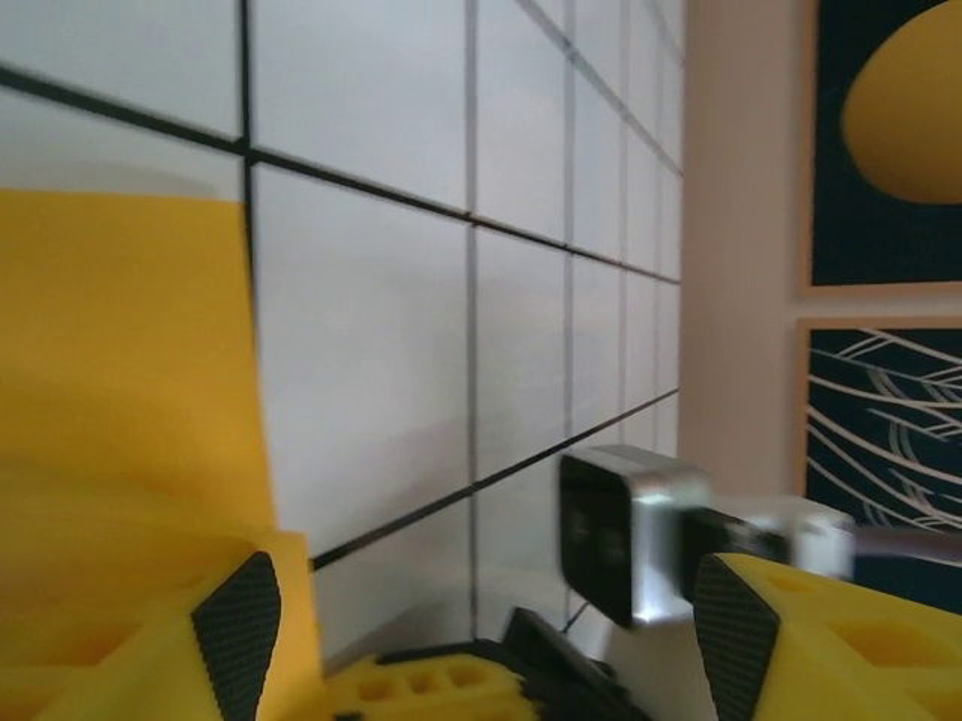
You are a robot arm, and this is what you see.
Relative to the claw's center line in the wrist camera, how far up or down is the tile at (363, 299)? [inches]
=> 0.6 up
What side-to-side motion aligns the claw with the tile at (363, 299)? [inches]
=> 1.3 to the left
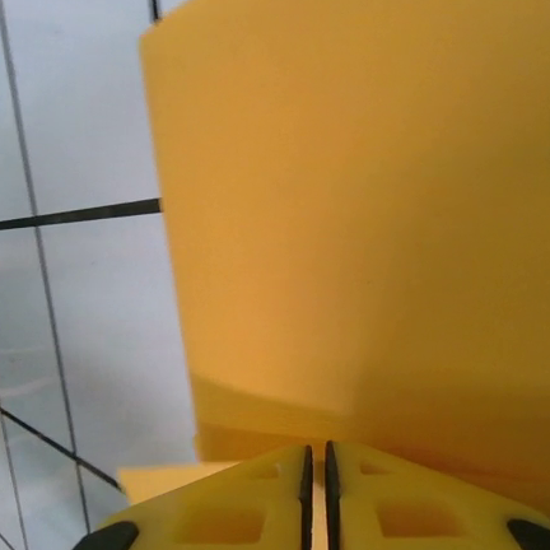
Relative to the claw's center line in the wrist camera, how far up or down is the thin orange-yellow paper at (364, 138)? [inches]
=> 2.2 up
What side-to-side motion aligns the claw with the thin orange-yellow paper at (364, 138)? [inches]
=> 0.3 to the right
